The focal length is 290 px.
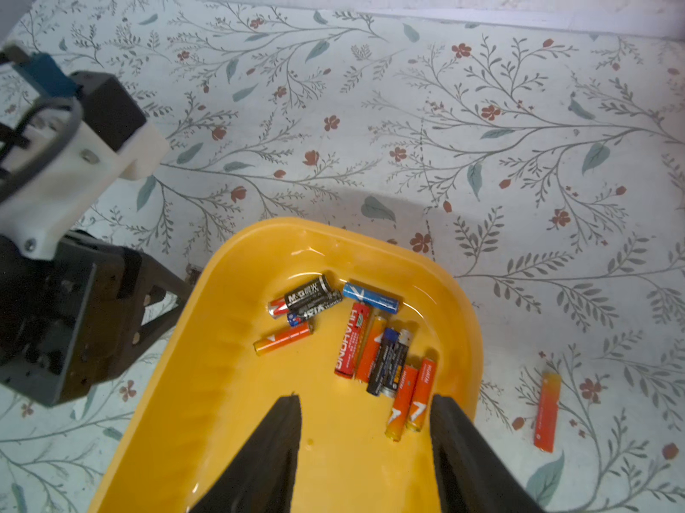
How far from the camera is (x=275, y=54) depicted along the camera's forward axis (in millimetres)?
328

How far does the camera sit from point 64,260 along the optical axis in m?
0.139

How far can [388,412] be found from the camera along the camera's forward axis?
7.82 inches

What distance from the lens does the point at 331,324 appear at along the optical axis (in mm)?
225

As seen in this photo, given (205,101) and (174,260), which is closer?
(174,260)

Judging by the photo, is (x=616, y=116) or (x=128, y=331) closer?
(x=128, y=331)

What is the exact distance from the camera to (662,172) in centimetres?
20.5

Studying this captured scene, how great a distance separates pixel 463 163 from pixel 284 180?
0.164 meters

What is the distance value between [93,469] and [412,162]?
1.103ft

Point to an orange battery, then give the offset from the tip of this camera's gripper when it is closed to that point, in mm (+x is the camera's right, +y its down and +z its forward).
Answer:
(548, 410), offset (122, 42, 77)

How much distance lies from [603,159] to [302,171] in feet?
0.850

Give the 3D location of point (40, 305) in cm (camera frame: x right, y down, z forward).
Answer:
(-13.2, 2.0, 13.7)

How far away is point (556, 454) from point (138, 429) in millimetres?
248

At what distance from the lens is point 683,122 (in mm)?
213

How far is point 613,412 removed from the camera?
171mm

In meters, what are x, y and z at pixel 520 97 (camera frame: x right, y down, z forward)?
(0.166, -0.138, 0.251)

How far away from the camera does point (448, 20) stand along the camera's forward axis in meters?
0.300

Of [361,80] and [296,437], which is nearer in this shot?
[296,437]
